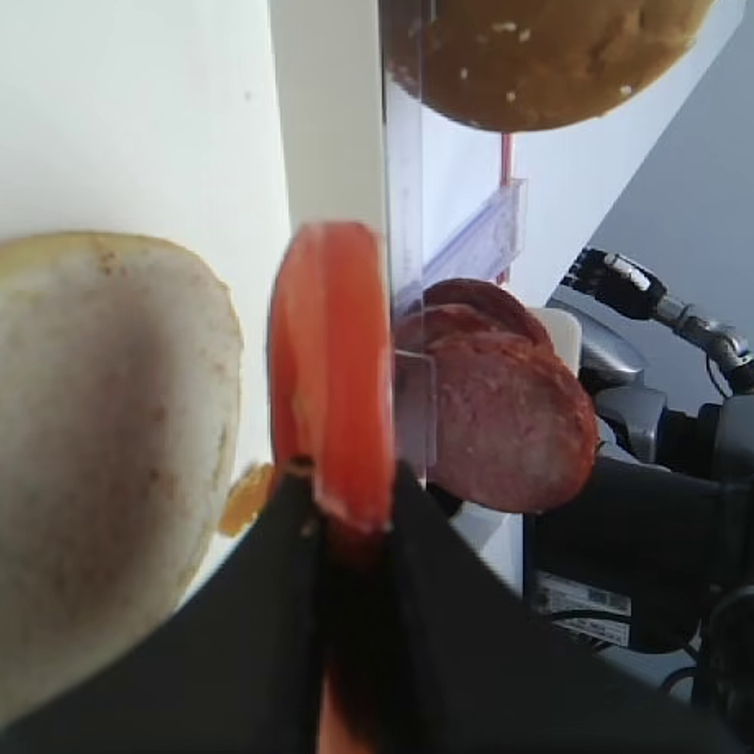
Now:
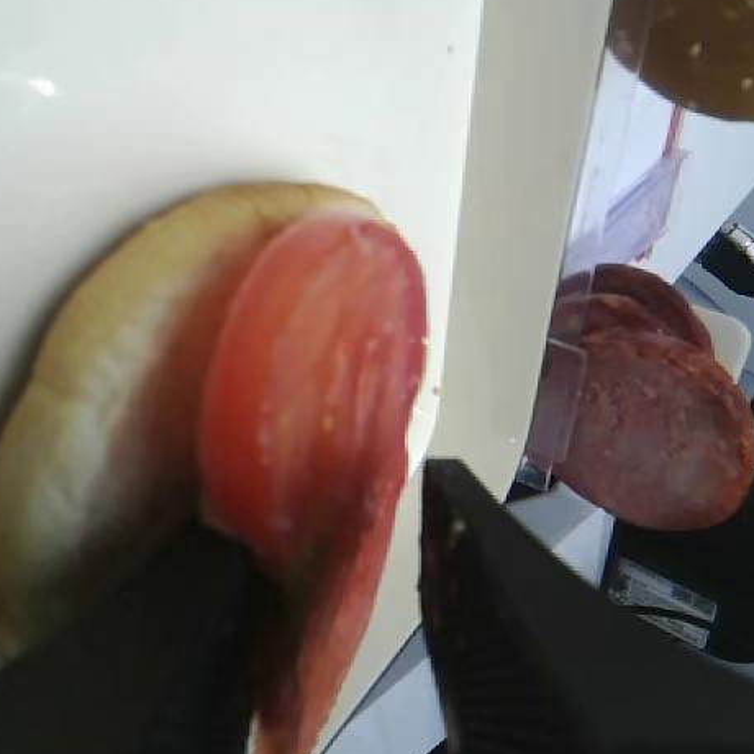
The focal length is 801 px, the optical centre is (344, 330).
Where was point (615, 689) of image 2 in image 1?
on the gripper
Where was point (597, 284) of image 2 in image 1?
[437, 296]
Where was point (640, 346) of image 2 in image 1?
[476, 343]
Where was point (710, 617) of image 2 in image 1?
[626, 611]
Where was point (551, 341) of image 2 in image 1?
[398, 352]
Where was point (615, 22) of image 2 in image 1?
[392, 59]
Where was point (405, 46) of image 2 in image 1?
[197, 92]
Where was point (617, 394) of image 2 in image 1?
[466, 391]
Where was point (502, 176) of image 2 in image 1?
[319, 203]
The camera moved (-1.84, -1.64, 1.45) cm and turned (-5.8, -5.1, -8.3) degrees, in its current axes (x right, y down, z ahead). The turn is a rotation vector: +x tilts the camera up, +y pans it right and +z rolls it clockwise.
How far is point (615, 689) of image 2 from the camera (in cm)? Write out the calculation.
Match in image 1: it moves with the camera, so can't triangulate
Depth ≈ 6.1 cm
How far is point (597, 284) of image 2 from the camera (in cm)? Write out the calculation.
Match in image 1: (437, 296)
Lens distortion: small
With the camera's turn undone = (437, 296) rotated by (5.8, 5.1, 8.3) degrees = (521, 233)
Parallax in x = 521 - 597 = -76 px
Pixels from centre = 521 - 344 = 177 px
Depth = (focal length × move right - pixels from centre × move ahead) / parallax = (801 × (-1.84) - 177 × 1.45) / (-76) = (-1473.84 - 256.65) / (-76) = -1730.49 / (-76) = 22.8 cm
